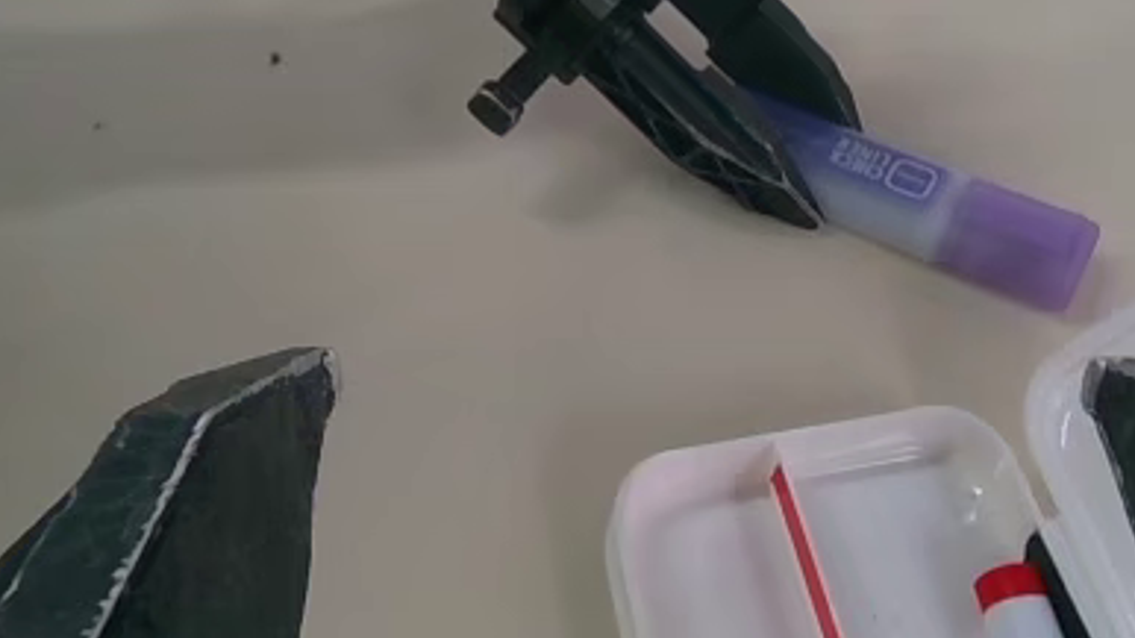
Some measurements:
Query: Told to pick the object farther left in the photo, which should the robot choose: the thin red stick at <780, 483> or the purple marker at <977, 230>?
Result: the thin red stick
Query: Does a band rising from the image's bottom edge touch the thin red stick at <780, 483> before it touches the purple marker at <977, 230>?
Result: yes
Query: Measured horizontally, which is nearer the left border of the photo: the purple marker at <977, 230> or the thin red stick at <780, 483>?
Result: the thin red stick
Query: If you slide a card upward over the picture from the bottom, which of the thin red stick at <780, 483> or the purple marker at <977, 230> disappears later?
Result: the purple marker
